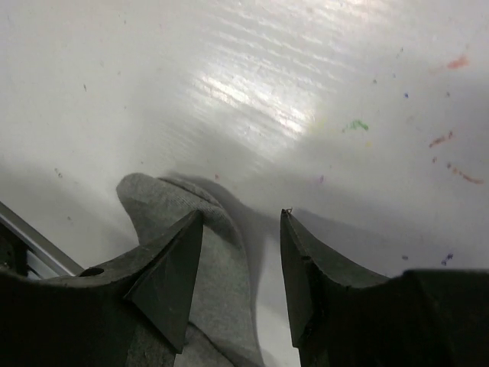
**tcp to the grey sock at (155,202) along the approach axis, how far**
Something like 0.026m.

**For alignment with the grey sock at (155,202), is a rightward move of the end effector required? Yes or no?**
no

